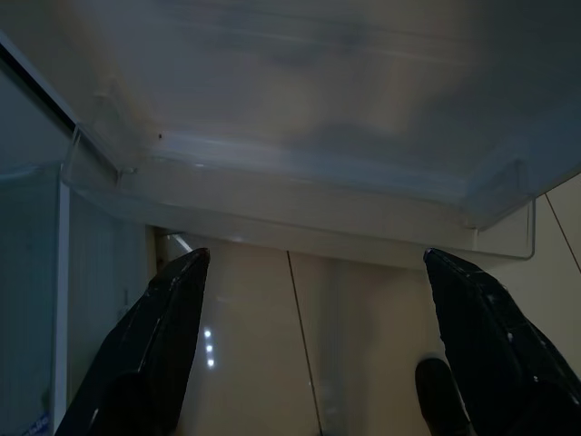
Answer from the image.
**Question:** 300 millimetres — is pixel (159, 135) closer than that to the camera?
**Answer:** no

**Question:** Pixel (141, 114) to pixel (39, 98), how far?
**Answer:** approx. 95 millimetres

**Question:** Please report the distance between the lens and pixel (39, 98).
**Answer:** approx. 352 millimetres

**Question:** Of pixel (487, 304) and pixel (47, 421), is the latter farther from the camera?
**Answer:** yes

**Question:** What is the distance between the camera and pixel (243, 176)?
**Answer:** approx. 420 millimetres

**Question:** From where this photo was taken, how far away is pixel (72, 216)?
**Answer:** approx. 432 millimetres

